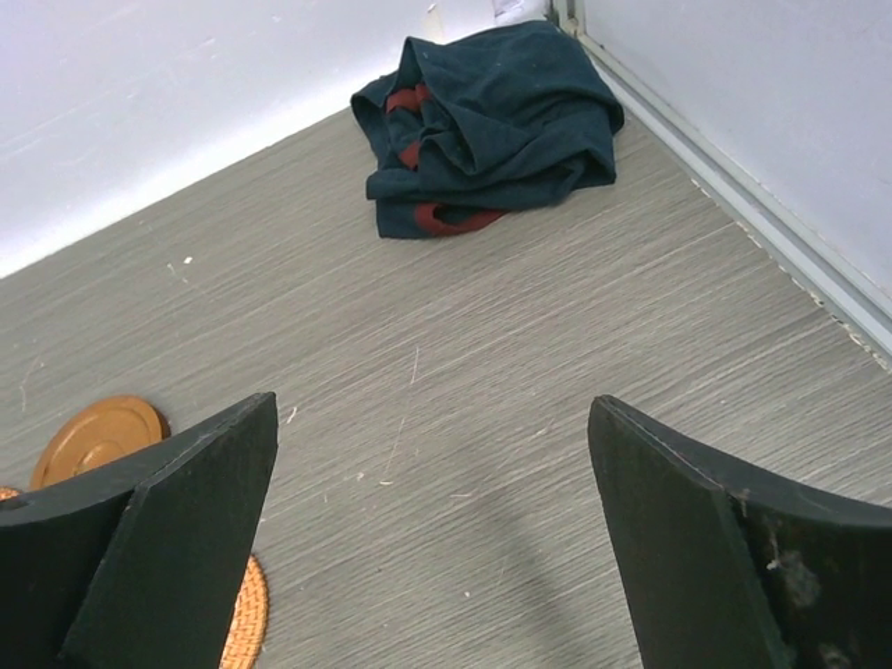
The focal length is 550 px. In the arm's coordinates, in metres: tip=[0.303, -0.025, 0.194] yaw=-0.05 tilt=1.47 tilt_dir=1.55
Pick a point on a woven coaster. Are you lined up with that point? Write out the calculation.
Woven coaster: pixel (252, 605)
Where the gripper would land, going straight down: (526, 553)
Error right in the picture ≈ -0.158 m
Error up in the picture ≈ -0.021 m
Picture right, in the arm's axes = (cos(yaw), sin(yaw)) = (cos(-0.05), sin(-0.05)) = (0.999, -0.050)
Picture up, in the arm's axes = (-sin(yaw), cos(yaw)) = (0.050, 0.999)
Move = error right * picture right + error up * picture up = -0.158 * (0.999, -0.050) + (-0.021) * (0.050, 0.999) = (-0.159, -0.013) m
Goal = tip + move = (0.303, -0.025) + (-0.159, -0.013) = (0.144, -0.038) m
Length of the move = sqrt((-0.159)^2 + (-0.013)^2) = 0.160 m
Lined up (within 0.02 m)? 0.160 >= 0.02, so no
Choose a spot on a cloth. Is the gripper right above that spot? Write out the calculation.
Cloth: pixel (496, 121)
Where the gripper would land, going straight down: (526, 553)
Error right in the picture ≈ 0.014 m (as if seen from straight overhead; perspective puts the point's pixel left of the landing spot)
Error up in the picture ≈ 0.273 m
Picture right, in the arm's axes = (cos(yaw), sin(yaw)) = (cos(-0.05), sin(-0.05)) = (0.999, -0.050)
Picture up, in the arm's axes = (-sin(yaw), cos(yaw)) = (0.050, 0.999)
Move = error right * picture right + error up * picture up = 0.014 * (0.999, -0.050) + 0.273 * (0.050, 0.999) = (0.028, 0.272) m
Goal = tip + move = (0.303, -0.025) + (0.028, 0.272) = (0.331, 0.247) m
Length of the move = sqrt(0.028^2 + 0.272^2) = 0.273 m
Lined up (within 0.02 m)? 0.273 >= 0.02, so no
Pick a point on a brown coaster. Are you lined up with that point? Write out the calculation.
Brown coaster: pixel (116, 425)
Where the gripper would land, going straight down: (526, 553)
Error right in the picture ≈ -0.294 m
Error up in the picture ≈ 0.103 m
Picture right, in the arm's axes = (cos(yaw), sin(yaw)) = (cos(-0.05), sin(-0.05)) = (0.999, -0.050)
Picture up, in the arm's axes = (-sin(yaw), cos(yaw)) = (0.050, 0.999)
Move = error right * picture right + error up * picture up = -0.294 * (0.999, -0.050) + 0.103 * (0.050, 0.999) = (-0.289, 0.118) m
Goal = tip + move = (0.303, -0.025) + (-0.289, 0.118) = (0.014, 0.093) m
Length of the move = sqrt((-0.289)^2 + 0.118^2) = 0.312 m
Lined up (within 0.02 m)? 0.312 >= 0.02, so no
